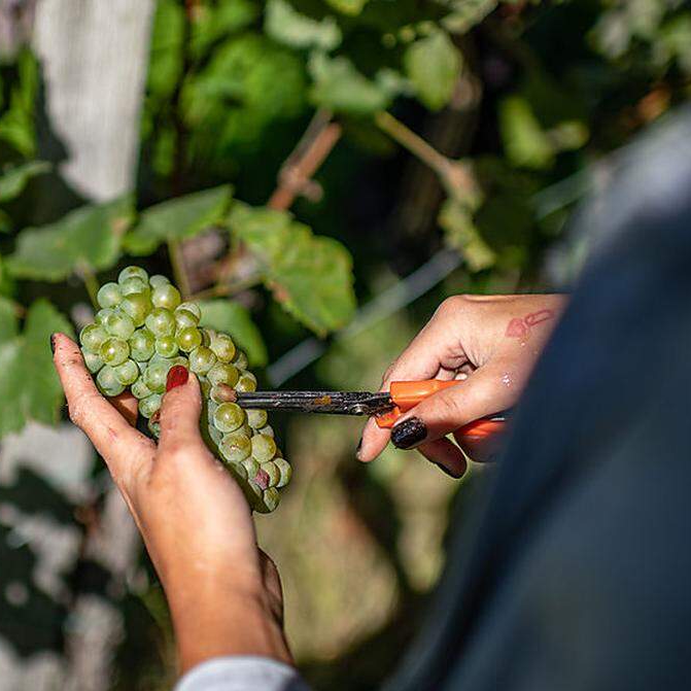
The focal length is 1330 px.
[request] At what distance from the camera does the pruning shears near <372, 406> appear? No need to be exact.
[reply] 66 centimetres
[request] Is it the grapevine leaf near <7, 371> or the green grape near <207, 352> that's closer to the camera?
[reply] the green grape
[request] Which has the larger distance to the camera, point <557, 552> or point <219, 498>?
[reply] point <219, 498>
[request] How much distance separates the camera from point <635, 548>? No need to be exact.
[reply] 42 centimetres
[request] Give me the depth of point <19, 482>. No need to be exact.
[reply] 102 centimetres
